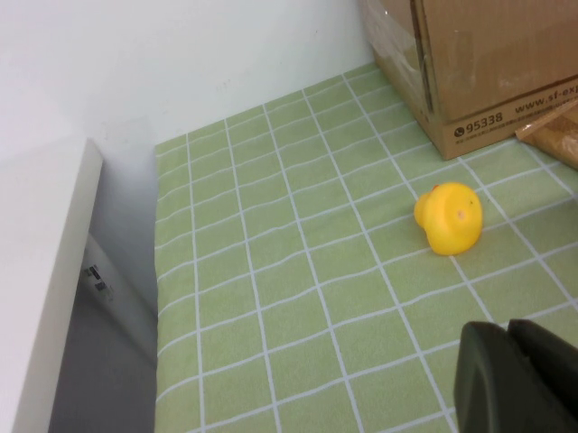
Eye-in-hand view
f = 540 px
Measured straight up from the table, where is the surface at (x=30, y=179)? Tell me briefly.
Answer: The surface at (x=30, y=179) is 1.6 in above the table.
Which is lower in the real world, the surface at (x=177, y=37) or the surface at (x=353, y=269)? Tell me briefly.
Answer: Of the surface at (x=177, y=37) and the surface at (x=353, y=269), the surface at (x=353, y=269) is lower.
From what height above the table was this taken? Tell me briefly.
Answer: The camera is 11.3 in above the table.
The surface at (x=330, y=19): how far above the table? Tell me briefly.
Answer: The surface at (x=330, y=19) is 2.6 in above the table.
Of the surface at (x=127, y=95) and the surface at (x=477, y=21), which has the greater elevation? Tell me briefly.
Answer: Of the surface at (x=127, y=95) and the surface at (x=477, y=21), the surface at (x=477, y=21) is higher.
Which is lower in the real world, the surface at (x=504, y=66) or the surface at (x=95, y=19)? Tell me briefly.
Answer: Of the surface at (x=504, y=66) and the surface at (x=95, y=19), the surface at (x=504, y=66) is lower.
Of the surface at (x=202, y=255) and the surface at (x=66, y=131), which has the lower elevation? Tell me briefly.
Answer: The one that's lower is the surface at (x=202, y=255).
